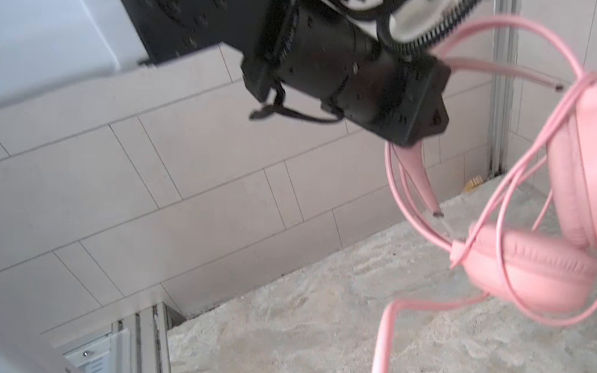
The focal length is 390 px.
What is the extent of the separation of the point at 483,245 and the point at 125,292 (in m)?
0.633

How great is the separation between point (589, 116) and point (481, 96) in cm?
55.7

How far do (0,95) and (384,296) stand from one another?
509 mm

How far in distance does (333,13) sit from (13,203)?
21.60 inches

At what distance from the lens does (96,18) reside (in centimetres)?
23.5

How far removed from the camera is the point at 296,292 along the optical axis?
2.207 ft

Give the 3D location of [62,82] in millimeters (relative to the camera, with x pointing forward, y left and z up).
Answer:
(240, 115, 45)

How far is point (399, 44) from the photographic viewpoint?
11.87 inches

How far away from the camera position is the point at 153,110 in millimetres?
626

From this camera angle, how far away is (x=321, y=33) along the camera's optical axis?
275mm

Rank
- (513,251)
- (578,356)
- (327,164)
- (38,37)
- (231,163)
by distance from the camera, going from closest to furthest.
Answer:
(38,37)
(513,251)
(578,356)
(231,163)
(327,164)

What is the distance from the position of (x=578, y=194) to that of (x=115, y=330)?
2.398ft

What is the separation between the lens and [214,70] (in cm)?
62.8

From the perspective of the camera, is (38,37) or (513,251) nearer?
(38,37)

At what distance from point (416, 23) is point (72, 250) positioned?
0.599 metres

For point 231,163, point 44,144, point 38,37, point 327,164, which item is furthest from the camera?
point 327,164

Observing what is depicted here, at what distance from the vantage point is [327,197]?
75.5cm

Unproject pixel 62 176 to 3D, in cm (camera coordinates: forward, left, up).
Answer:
(62.8, 31.6, 0.3)

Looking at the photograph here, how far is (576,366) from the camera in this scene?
0.416 m

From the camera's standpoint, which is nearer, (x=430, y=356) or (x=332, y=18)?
(x=332, y=18)

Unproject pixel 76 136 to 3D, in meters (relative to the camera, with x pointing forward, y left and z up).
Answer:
(0.614, 0.286, 0.053)

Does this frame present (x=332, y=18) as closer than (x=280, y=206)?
Yes

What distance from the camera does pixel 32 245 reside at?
651mm
